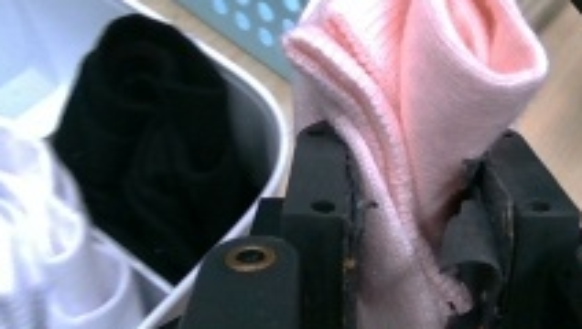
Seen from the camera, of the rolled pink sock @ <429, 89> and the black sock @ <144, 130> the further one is the black sock.
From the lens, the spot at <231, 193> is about 186 mm away.
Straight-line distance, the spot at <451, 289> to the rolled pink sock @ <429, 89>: 32 mm.
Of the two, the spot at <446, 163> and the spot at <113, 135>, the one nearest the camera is the spot at <446, 163>.
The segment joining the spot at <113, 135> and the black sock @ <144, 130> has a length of 9 mm.
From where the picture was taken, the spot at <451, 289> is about 92 mm away.
